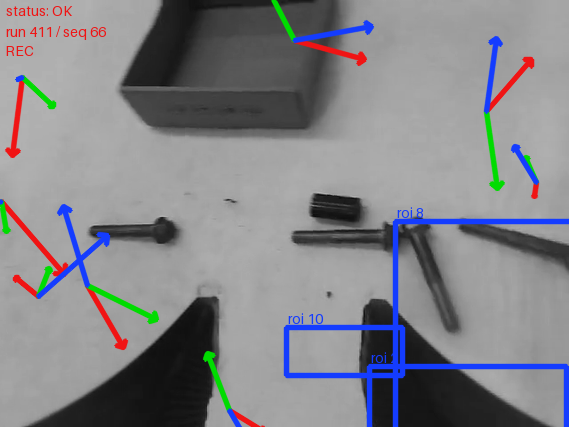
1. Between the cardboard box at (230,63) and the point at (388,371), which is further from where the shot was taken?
The cardboard box at (230,63)
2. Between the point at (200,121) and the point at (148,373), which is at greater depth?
The point at (200,121)
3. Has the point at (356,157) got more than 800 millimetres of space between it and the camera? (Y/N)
N
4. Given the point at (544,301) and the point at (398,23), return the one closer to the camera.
The point at (544,301)
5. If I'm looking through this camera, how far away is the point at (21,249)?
About 363 millimetres
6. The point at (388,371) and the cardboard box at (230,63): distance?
About 356 millimetres
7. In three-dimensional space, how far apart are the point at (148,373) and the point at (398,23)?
About 368 millimetres
